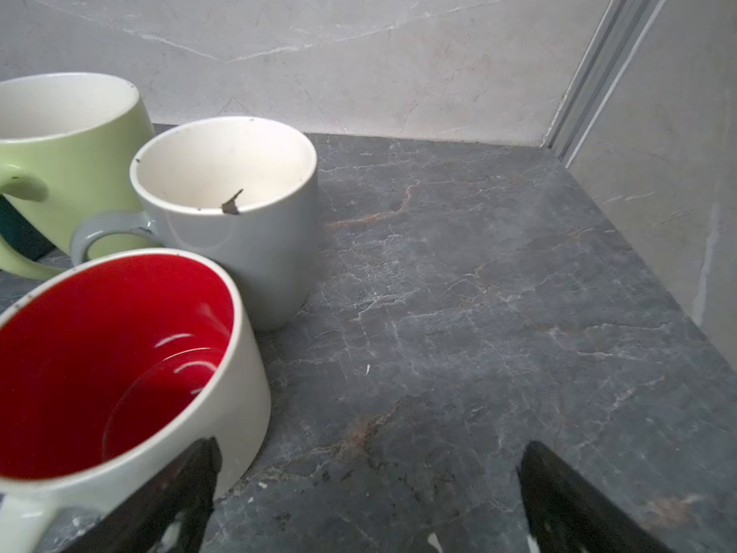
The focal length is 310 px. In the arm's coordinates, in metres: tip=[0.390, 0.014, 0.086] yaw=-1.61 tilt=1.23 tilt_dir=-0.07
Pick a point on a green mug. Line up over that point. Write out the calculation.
Green mug: pixel (64, 158)
Spot straight below the gripper: (351, 505)
Offset right in the picture ≈ -0.146 m
Offset up in the picture ≈ 0.114 m
Picture right, in the arm's axes = (cos(yaw), sin(yaw)) = (cos(-1.61), sin(-1.61)) = (-0.039, -0.999)
Picture up, in the arm's axes = (-sin(yaw), cos(yaw)) = (0.999, -0.039)
Move = offset right × picture right + offset up × picture up = -0.146 × (-0.039, -0.999) + 0.114 × (0.999, -0.039) = (0.120, 0.141) m
New position = tip + move = (0.390, 0.014) + (0.120, 0.141) = (0.510, 0.155) m
Length of the move = √(0.120² + 0.141²) = 0.185 m
Already lined up (within 0.02 m)? 0.185 ≥ 0.02, so no
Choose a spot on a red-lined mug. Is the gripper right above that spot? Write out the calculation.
Red-lined mug: pixel (116, 367)
Spot straight below the gripper: (351, 505)
Offset right in the picture ≈ -0.121 m
Offset up in the picture ≈ 0.049 m
Picture right, in the arm's axes = (cos(yaw), sin(yaw)) = (cos(-1.61), sin(-1.61)) = (-0.039, -0.999)
Picture up, in the arm's axes = (-sin(yaw), cos(yaw)) = (0.999, -0.039)
Move = offset right × picture right + offset up × picture up = -0.121 × (-0.039, -0.999) + 0.049 × (0.999, -0.039) = (0.054, 0.119) m
New position = tip + move = (0.390, 0.014) + (0.054, 0.119) = (0.444, 0.133) m
Length of the move = √(0.054² + 0.119²) = 0.131 m
Lined up (within 0.02 m)? 0.131 ≥ 0.02, so no
